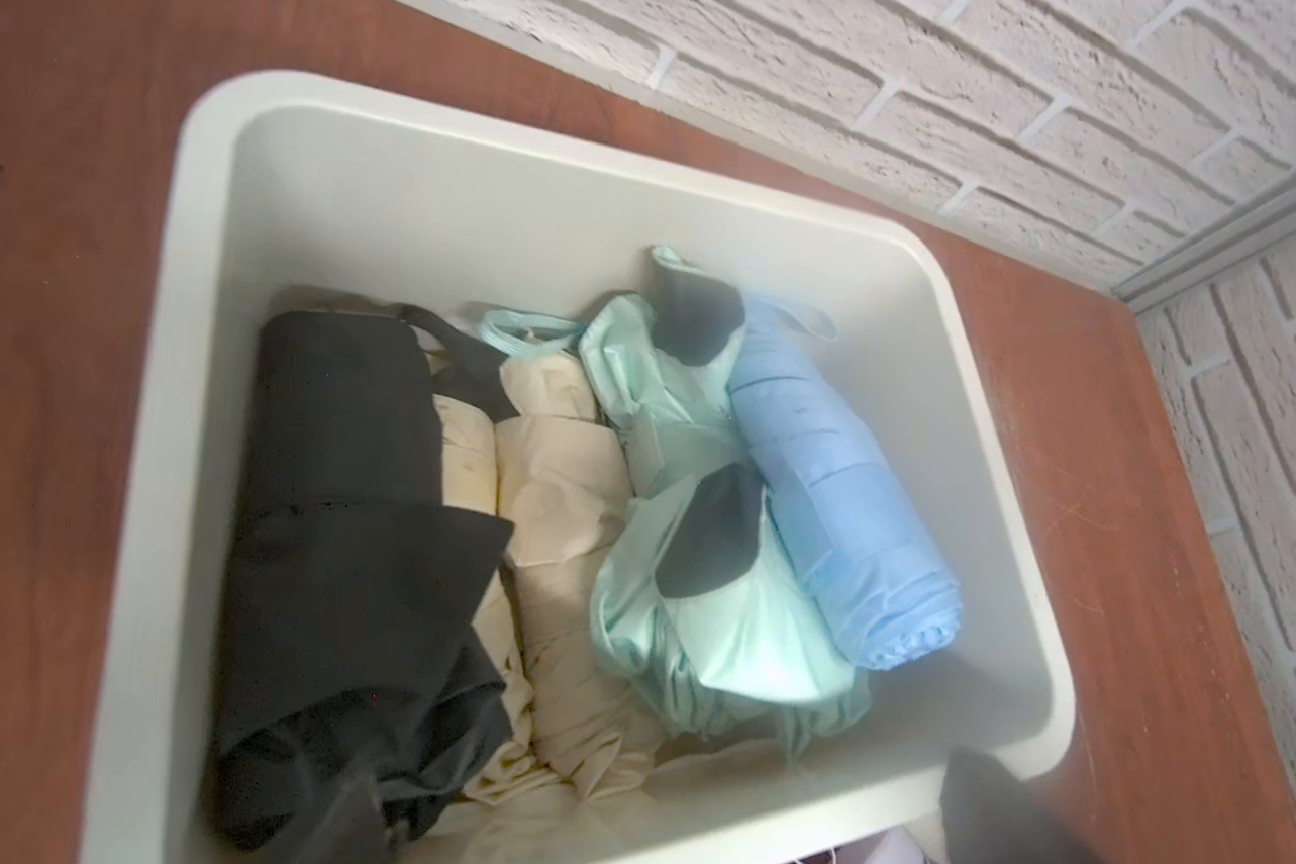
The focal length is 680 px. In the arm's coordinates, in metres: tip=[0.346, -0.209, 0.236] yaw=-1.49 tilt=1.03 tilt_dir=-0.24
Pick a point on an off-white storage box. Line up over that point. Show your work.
Off-white storage box: at (336, 187)
Going straight down, the gripper lands at: (494, 778)
Offset right in the image ≈ -0.070 m
Offset up in the image ≈ 0.159 m
Image right, in the arm's axes = (cos(yaw), sin(yaw)) = (cos(-1.49), sin(-1.49)) = (0.081, -0.997)
Image up, in the arm's axes = (-sin(yaw), cos(yaw)) = (0.997, 0.081)
Move = offset right × image right + offset up × image up = -0.070 × (0.081, -0.997) + 0.159 × (0.997, 0.081) = (0.153, 0.083) m
New position = tip + move = (0.346, -0.209) + (0.153, 0.083) = (0.499, -0.126) m
Length of the move = √(0.153² + 0.083²) = 0.174 m
Lined up before the move (within 0.02 m)? 0.174 ≥ 0.02, so no
